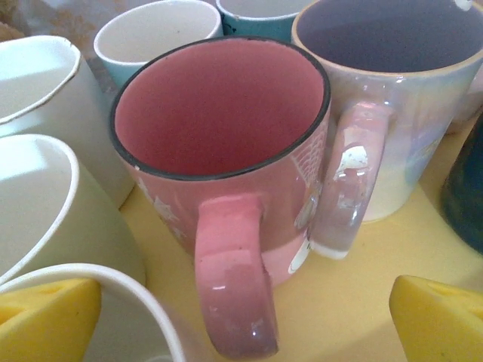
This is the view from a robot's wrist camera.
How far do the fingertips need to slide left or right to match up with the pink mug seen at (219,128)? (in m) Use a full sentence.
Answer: The lateral offset of the pink mug seen at (219,128) from the gripper fingertips is 0.014 m to the left.
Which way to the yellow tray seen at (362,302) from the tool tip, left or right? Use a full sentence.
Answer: Relative to my fingers, the yellow tray seen at (362,302) is on my right.
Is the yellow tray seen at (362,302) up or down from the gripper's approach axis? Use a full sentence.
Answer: To aim directly at the yellow tray seen at (362,302), the end effector must shift, in its own frame, down.
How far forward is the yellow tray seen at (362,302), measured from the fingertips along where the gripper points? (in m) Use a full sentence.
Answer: Depth-wise, along the approach, the yellow tray seen at (362,302) lies in front of the fingers by 0.053 m.
